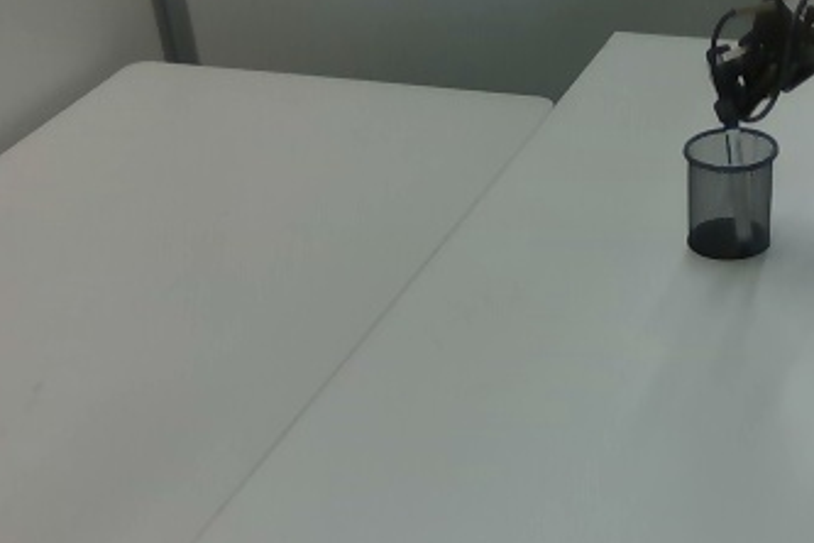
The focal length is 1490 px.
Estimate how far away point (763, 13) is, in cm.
129.9
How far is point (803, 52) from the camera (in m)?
1.297
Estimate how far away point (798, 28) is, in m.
1.274
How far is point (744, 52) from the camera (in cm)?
132.9
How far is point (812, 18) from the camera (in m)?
1.239
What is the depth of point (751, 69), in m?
1.349
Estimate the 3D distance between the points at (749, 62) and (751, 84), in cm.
3.3
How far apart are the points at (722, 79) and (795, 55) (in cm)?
7.3
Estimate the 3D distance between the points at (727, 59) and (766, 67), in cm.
3.8
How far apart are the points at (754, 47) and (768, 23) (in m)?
0.031
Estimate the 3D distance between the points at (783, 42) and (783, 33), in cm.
1.0
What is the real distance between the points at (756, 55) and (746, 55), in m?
0.009
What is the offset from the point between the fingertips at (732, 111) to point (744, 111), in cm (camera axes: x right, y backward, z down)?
1.2, 0.1, 0.0
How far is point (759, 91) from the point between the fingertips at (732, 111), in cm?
3.8
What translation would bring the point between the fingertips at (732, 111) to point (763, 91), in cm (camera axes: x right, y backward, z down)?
2.5, 3.4, -1.1
